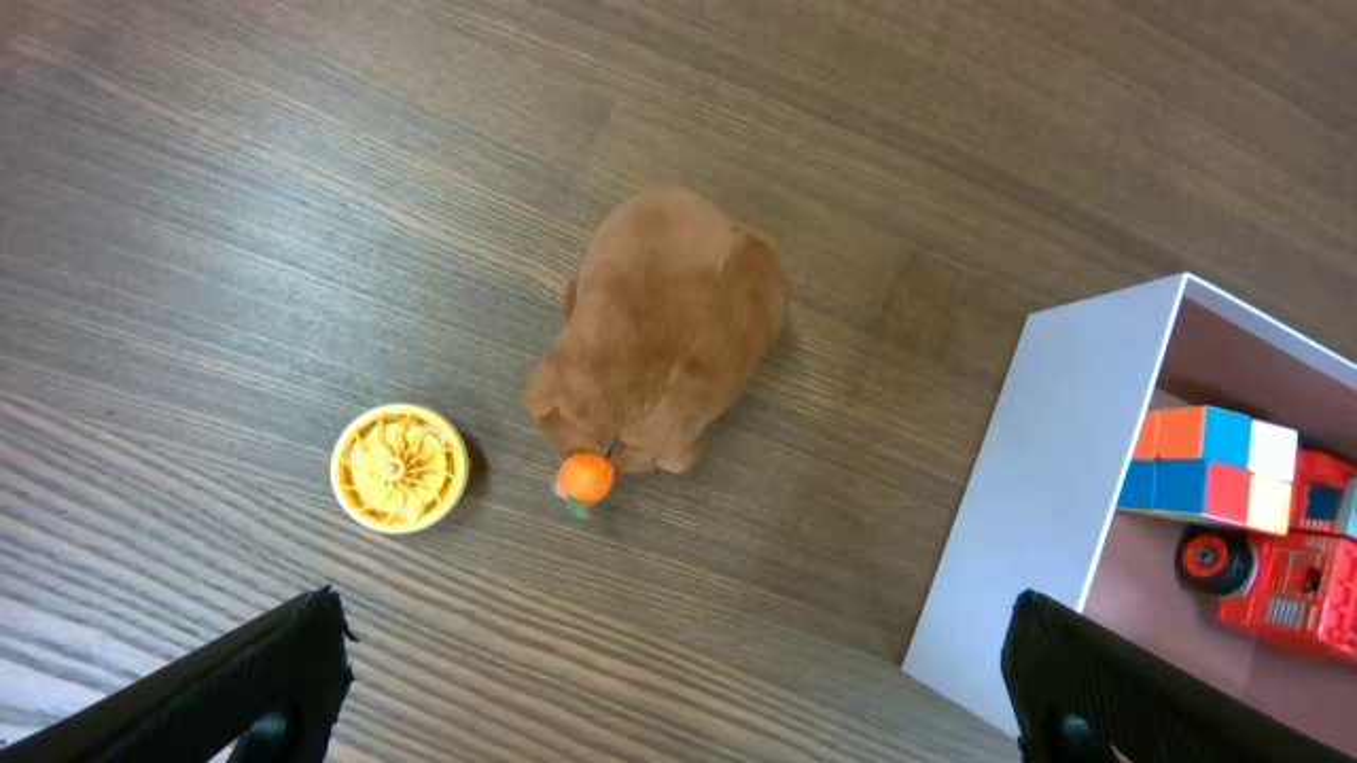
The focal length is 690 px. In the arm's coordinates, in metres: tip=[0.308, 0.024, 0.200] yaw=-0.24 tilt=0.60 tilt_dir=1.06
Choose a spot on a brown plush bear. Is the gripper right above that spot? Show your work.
Brown plush bear: at (675, 293)
Going straight down, the gripper lands at: (592, 515)
Offset right in the image ≈ 0.022 m
Offset up in the image ≈ 0.079 m
Image right, in the arm's axes = (cos(yaw), sin(yaw)) = (cos(-0.24), sin(-0.24)) = (0.971, -0.238)
Image up, in the arm's axes = (-sin(yaw), cos(yaw)) = (0.238, 0.971)
Move = offset right × image right + offset up × image up = 0.022 × (0.971, -0.238) + 0.079 × (0.238, 0.971) = (0.040, 0.071) m
New position = tip + move = (0.308, 0.024) + (0.040, 0.071) = (0.348, 0.095) m
Length of the move = √(0.040² + 0.071²) = 0.081 m
Lined up (within 0.02 m)? 0.081 ≥ 0.02, so no
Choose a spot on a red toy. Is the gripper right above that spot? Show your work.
Red toy: at (1279, 579)
Going straight down, the gripper lands at: (592, 515)
Offset right in the image ≈ 0.313 m
Offset up in the image ≈ -0.028 m
Image right, in the arm's axes = (cos(yaw), sin(yaw)) = (cos(-0.24), sin(-0.24)) = (0.971, -0.238)
Image up, in the arm's axes = (-sin(yaw), cos(yaw)) = (0.238, 0.971)
Move = offset right × image right + offset up × image up = 0.313 × (0.971, -0.238) + (-0.028) × (0.238, 0.971) = (0.297, -0.102) m
New position = tip + move = (0.308, 0.024) + (0.297, -0.102) = (0.605, -0.078) m
Length of the move = √(0.297² + (-0.102)²) = 0.314 m
Lined up (within 0.02 m)? 0.314 ≥ 0.02, so no
